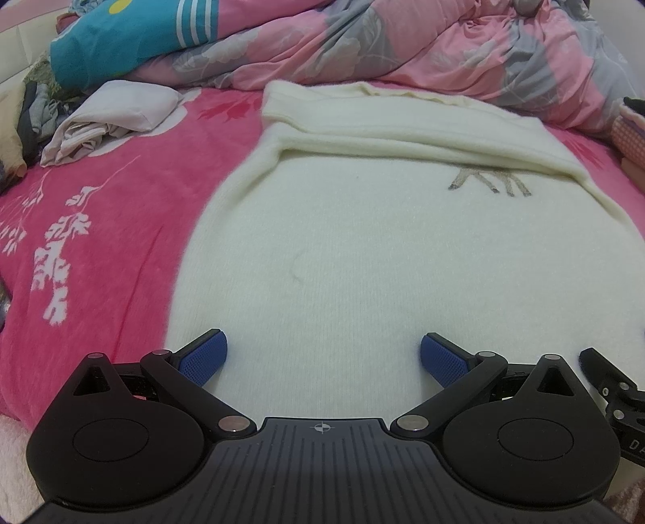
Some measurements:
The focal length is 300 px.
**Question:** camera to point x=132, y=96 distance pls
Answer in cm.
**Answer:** Approx. 35.6 cm.

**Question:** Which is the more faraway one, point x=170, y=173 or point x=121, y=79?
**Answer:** Point x=121, y=79.

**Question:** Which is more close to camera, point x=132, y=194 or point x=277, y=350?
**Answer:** Point x=277, y=350.

